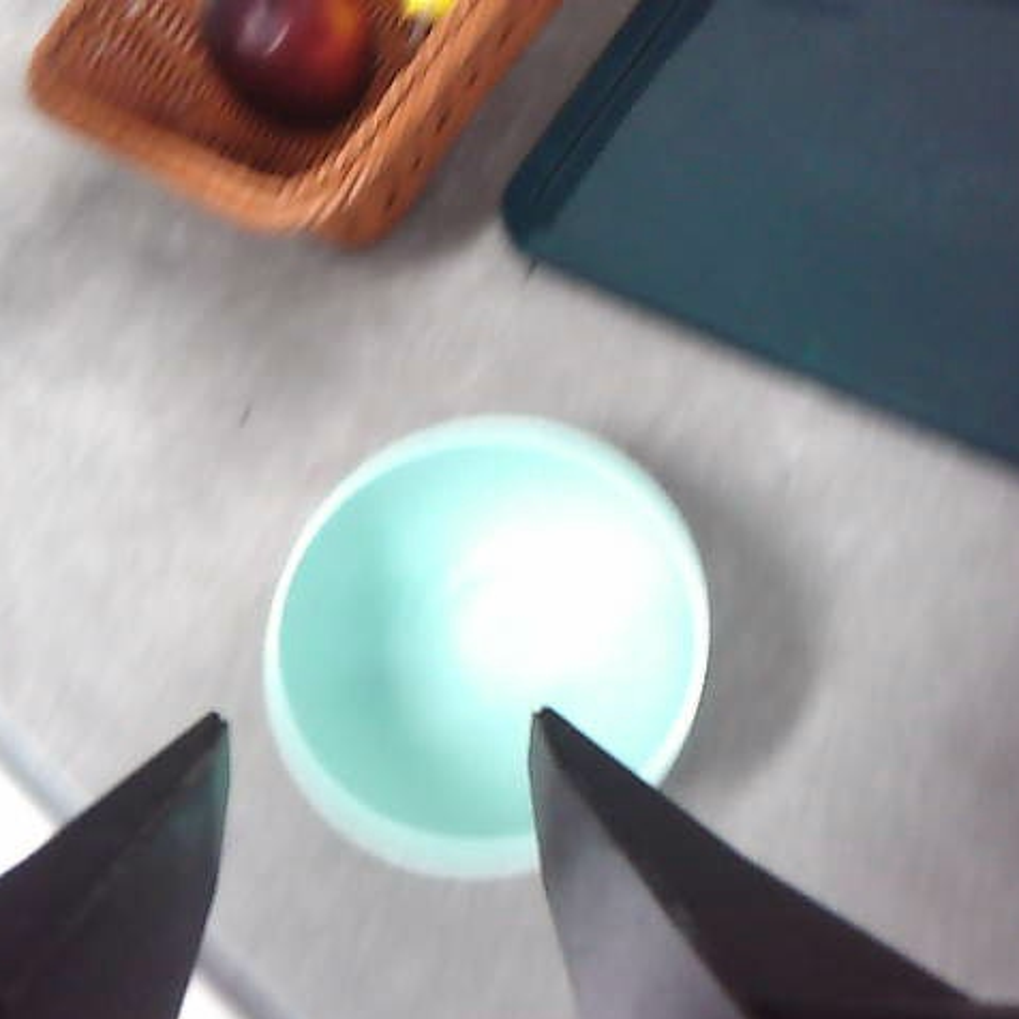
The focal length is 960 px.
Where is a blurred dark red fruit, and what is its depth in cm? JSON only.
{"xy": [296, 48], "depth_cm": 35.9}
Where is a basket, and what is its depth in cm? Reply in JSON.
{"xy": [317, 174], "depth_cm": 32.1}
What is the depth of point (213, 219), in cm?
42.2
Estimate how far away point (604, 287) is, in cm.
33.2
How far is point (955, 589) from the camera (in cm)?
26.3
